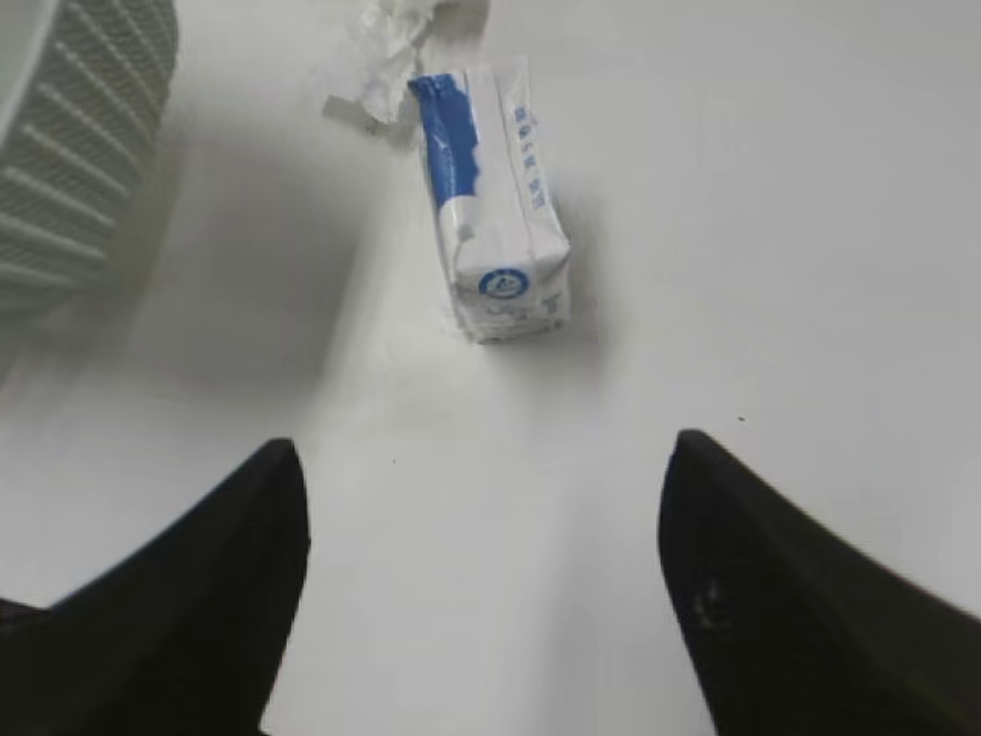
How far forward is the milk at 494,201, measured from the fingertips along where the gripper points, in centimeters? 10.5 centimeters.
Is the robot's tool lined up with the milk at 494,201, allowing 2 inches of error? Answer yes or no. Yes.
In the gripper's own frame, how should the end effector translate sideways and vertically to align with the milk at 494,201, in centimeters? Right: 0.4 centimeters, then up: 2.2 centimeters.
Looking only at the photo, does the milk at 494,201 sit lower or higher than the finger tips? Higher.
